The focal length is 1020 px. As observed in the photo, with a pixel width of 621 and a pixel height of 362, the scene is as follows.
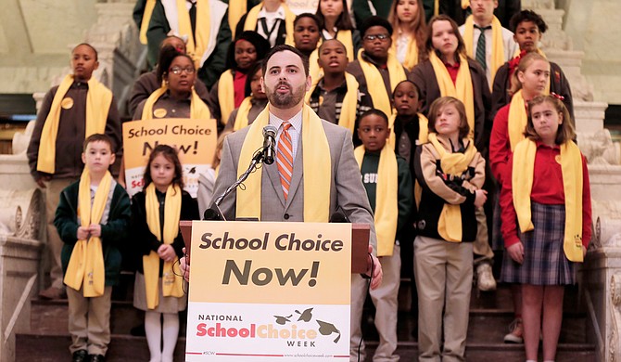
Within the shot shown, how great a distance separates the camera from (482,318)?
284 inches

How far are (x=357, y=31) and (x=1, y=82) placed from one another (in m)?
4.61

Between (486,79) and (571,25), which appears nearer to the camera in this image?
(486,79)

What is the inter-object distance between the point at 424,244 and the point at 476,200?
463mm

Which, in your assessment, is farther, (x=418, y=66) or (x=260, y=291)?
(x=418, y=66)

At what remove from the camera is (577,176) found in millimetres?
6883

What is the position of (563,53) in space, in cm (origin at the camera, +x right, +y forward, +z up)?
(230, 934, 116)

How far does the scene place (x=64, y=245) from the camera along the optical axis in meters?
7.08

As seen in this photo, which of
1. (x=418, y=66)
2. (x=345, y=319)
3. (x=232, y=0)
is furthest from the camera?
(x=232, y=0)

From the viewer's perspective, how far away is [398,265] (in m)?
6.91

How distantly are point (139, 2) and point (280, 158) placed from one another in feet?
18.0

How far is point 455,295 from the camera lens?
686cm

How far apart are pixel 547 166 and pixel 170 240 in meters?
2.61

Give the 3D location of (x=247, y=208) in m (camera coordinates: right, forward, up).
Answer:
(-0.27, 4.43, -0.12)

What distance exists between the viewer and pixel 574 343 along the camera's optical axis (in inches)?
280

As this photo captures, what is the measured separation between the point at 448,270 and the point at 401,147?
1008 millimetres

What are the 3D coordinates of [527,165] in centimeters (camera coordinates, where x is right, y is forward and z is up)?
(146, 689, 10)

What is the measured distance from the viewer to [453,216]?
6.84m

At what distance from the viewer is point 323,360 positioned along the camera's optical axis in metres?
3.73

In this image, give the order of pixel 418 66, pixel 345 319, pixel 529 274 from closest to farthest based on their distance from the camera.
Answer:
pixel 345 319 < pixel 529 274 < pixel 418 66

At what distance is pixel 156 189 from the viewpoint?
7180 mm

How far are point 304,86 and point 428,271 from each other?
271cm

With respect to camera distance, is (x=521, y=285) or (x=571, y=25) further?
(x=571, y=25)
